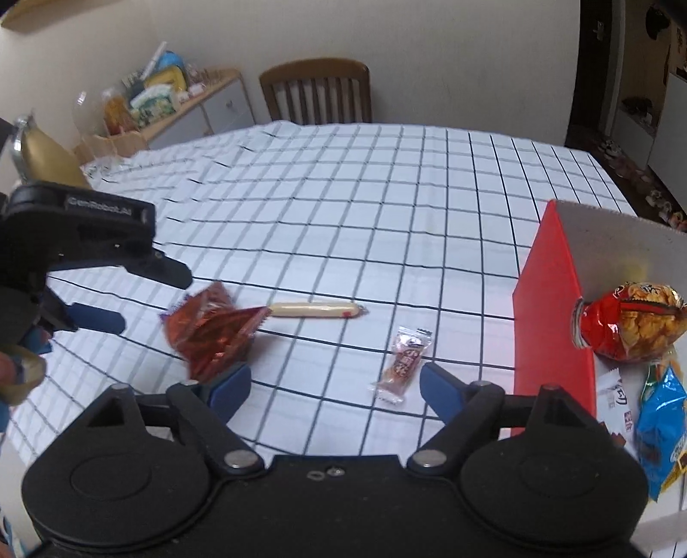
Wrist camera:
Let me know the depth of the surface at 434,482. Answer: It's about 5.0 cm away.
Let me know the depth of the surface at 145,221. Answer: It's about 13.5 cm away.
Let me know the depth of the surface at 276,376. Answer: It's about 24.1 cm away.
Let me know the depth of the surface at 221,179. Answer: It's about 45.1 cm away.
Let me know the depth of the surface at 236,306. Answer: It's about 29.0 cm away.
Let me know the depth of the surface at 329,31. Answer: It's about 80.6 cm away.
